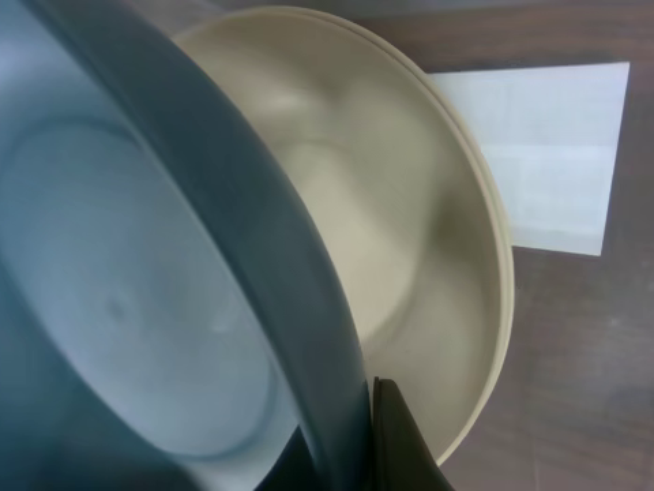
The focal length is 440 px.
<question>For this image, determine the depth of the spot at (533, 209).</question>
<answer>about 18.4 cm</answer>
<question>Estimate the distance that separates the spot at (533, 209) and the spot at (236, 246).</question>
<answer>about 15.7 cm</answer>
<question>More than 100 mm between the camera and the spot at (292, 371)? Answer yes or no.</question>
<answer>no</answer>
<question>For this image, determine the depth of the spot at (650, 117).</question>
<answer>about 15.6 cm</answer>
